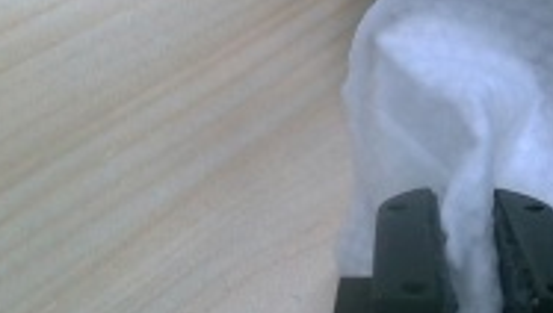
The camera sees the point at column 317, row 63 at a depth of 170 millimetres.
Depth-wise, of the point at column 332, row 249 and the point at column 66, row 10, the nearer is the point at column 332, row 249.
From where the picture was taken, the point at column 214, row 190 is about 153 millimetres away.
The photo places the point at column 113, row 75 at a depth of 169 millimetres.
